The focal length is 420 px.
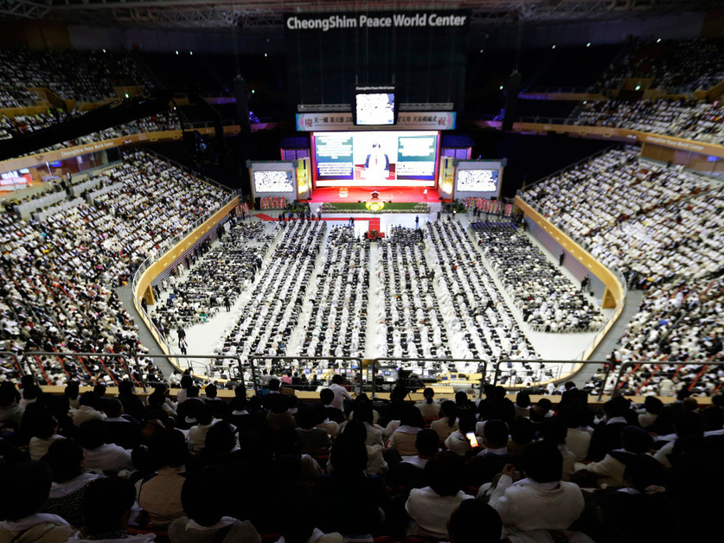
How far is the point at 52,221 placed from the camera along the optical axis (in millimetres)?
20304

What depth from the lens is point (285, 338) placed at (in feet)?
55.7

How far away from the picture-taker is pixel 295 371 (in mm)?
13663

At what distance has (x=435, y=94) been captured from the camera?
113 ft

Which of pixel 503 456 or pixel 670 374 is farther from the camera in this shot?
pixel 670 374

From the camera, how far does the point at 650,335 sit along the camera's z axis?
12636 millimetres

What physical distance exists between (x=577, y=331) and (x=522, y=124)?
23.5 metres

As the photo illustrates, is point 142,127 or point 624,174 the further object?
point 142,127

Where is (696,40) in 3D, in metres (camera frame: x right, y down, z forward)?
(24.46, -16.90, 29.76)

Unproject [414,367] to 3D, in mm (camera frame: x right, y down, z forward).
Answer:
(1861, 3395, 14588)

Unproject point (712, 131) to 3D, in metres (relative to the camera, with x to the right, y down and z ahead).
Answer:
(18.20, -7.26, 21.14)

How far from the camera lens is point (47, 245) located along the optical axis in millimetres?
18286

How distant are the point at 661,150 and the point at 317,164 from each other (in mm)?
25846

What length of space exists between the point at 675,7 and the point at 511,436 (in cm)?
3801

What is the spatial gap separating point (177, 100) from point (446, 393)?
3705 centimetres

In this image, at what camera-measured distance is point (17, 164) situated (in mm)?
21178

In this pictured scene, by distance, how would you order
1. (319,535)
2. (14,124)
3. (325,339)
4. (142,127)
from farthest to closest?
(142,127), (14,124), (325,339), (319,535)

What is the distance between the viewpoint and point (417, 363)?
43.1 ft

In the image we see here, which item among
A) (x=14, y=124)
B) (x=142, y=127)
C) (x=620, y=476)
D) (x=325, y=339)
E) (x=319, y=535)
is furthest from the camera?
(x=142, y=127)

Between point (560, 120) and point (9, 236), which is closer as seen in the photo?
point (9, 236)

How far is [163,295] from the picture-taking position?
21.5m

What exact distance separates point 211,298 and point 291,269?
17.0 ft

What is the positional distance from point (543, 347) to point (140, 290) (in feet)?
58.2
